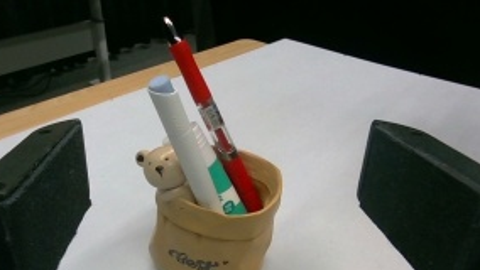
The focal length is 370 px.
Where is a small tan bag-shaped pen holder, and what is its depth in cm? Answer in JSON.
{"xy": [208, 245], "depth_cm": 21.5}
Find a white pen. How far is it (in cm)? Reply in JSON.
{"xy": [164, 95], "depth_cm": 16.6}
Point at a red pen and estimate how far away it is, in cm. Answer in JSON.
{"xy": [181, 53], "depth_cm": 22.1}
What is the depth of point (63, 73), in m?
2.22
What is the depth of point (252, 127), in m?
0.43
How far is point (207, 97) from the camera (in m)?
0.23
